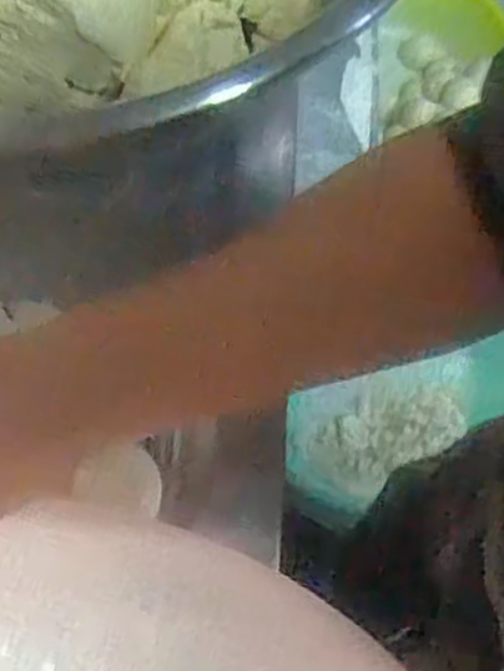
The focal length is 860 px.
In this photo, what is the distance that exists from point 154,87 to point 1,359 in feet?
0.676

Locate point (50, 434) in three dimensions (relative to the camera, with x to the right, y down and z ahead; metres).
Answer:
(-0.135, 0.066, 0.568)

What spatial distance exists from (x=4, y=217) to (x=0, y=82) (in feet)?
0.291

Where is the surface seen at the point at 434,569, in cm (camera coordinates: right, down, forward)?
(6.9, 9.0, 34.0)

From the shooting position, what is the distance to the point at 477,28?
1716 millimetres

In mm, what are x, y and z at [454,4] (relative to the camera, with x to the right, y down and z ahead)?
(381, -630, 1668)

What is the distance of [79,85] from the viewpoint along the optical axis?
56.1 centimetres

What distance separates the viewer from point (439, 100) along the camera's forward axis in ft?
5.480

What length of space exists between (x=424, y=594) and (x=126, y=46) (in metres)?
0.375

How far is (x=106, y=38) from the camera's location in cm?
52.8

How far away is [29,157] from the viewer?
1.829 feet

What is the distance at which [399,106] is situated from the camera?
5.392 ft

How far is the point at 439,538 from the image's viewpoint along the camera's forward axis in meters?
0.338

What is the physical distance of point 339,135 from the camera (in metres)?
1.450

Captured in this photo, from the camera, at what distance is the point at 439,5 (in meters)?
1.658
